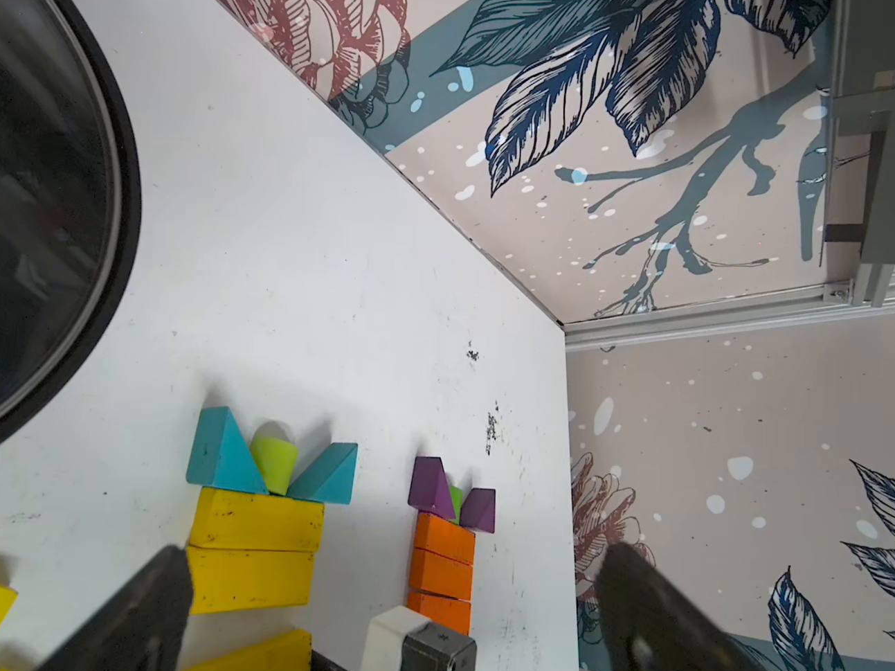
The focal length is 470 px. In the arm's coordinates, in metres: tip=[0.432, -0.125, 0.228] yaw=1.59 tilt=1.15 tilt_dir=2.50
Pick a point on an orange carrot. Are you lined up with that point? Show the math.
Orange carrot: at (440, 566)
Spot straight below the gripper: (25, 515)
Error right in the image: about 0.329 m
Error up in the image: about -0.060 m
Image right, in the arm's axes = (cos(yaw), sin(yaw)) = (cos(1.59), sin(1.59)) = (-0.019, 1.000)
Image up, in the arm's axes = (-sin(yaw), cos(yaw)) = (-1.000, -0.019)
Move = error right * image right + error up * image up = 0.329 * (-0.019, 1.000) + (-0.060) * (-1.000, -0.019) = (0.054, 0.330) m
Target = tip + move = (0.432, -0.125) + (0.054, 0.330) = (0.486, 0.205) m
Length of the move = sqrt(0.054^2 + 0.330^2) = 0.334 m
Lined up (within 0.02 m)? 0.334 >= 0.02, so no
